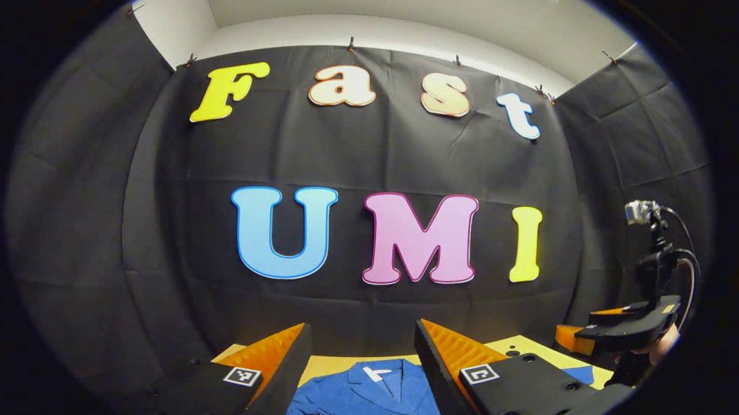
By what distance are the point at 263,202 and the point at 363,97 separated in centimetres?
52.9

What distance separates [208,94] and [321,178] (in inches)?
23.94

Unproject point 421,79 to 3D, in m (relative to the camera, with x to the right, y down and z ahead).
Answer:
(0.207, -0.567, 0.790)

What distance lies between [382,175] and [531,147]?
67.3 cm

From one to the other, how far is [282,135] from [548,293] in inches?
50.45

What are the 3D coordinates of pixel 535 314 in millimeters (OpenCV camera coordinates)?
(749, 516, 763)

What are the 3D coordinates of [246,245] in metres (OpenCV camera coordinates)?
(-0.376, 0.127, 0.652)

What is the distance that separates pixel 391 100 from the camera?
0.752m

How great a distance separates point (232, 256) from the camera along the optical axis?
0.652m

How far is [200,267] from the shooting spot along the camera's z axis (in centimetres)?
62.8

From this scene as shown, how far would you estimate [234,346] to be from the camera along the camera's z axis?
0.626 m

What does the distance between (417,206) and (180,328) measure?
1016 millimetres

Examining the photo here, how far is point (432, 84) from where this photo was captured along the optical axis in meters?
0.796

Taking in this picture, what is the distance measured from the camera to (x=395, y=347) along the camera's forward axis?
684 millimetres

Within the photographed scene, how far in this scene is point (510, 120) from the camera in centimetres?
81.1

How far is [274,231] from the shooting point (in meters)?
0.676

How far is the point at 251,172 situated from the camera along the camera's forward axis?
68.1 cm

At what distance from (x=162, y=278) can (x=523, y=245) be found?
1.337m
